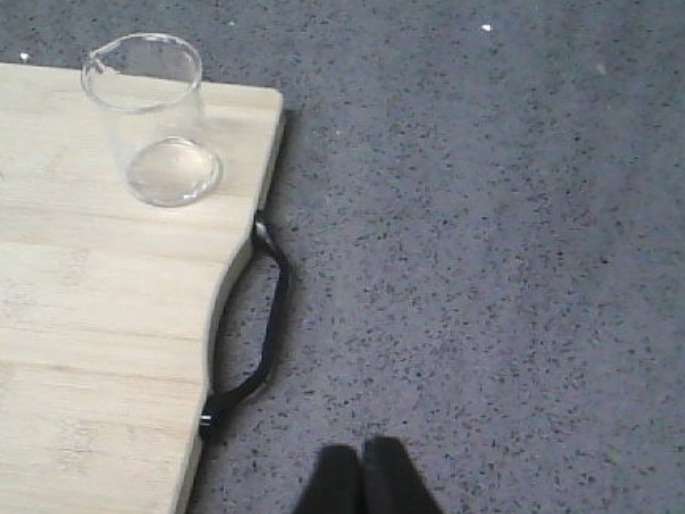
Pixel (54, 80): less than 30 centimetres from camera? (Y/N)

N

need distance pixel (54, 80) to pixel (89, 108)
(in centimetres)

3.1 centimetres

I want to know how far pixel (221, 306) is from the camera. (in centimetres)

33.7 centimetres

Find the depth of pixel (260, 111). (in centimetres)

39.8 centimetres

